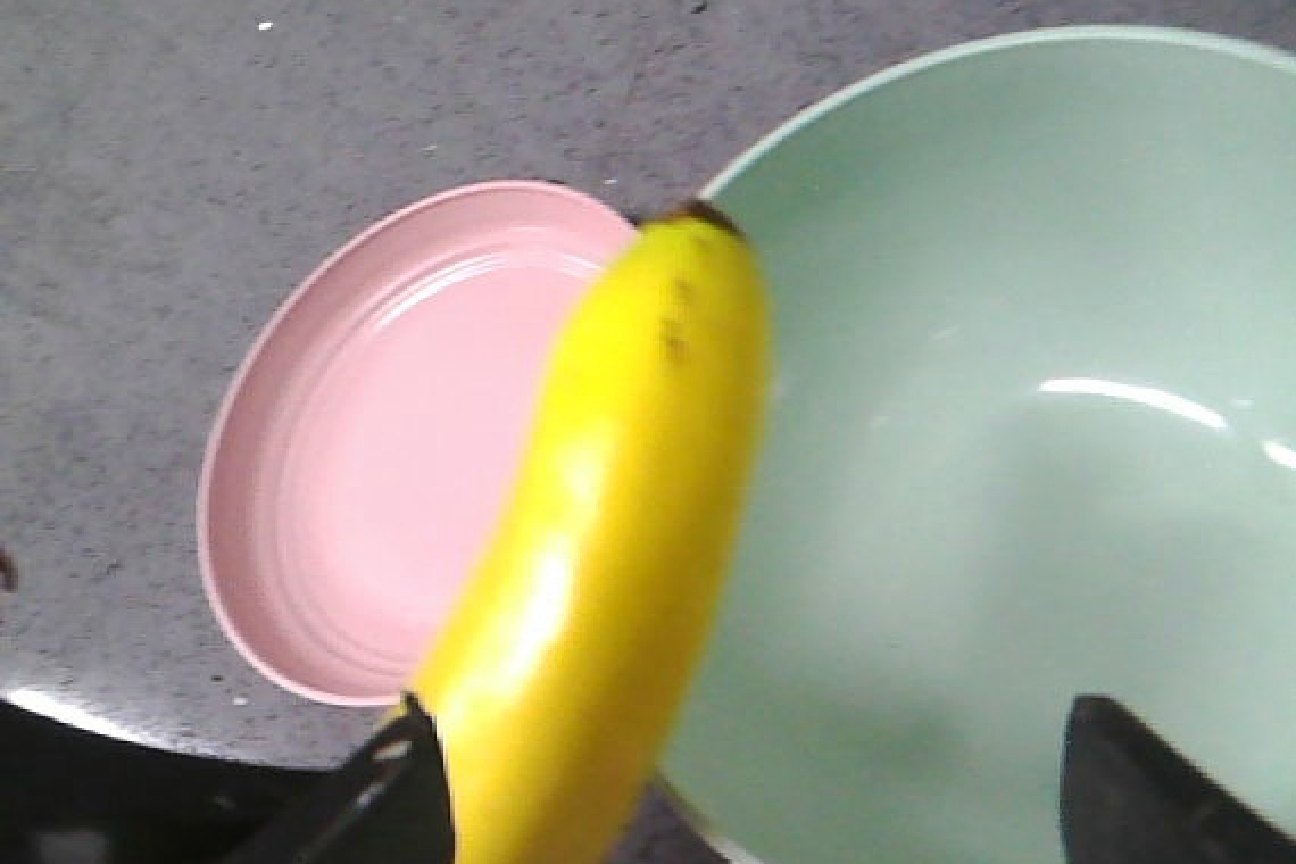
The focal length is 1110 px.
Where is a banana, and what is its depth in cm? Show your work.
Location: (553, 674)
Endpoints: (471, 576), (690, 670)
Size in pixels = √((690 − 471)² + (670 − 576)²) = 238 px
True size ≈ 4.1 cm
Distance from the camera = focal length × true size ÷ size in pixels = 1110 × 4.1 ÷ 238 = 19.1 cm
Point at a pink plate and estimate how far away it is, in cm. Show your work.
Location: (367, 442)
Endpoints: (259, 669), (493, 183)
Size in pixels = √((493 − 259)² + (669 − 183)²) = 539 px
True size ≈ 19.3 cm
Distance from the camera = focal length × true size ÷ size in pixels = 1110 × 19.3 ÷ 539 = 39.7 cm
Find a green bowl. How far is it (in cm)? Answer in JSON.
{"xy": [1115, 430], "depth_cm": 29.9}
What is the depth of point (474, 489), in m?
0.395
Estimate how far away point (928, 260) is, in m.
0.301
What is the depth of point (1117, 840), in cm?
9.6
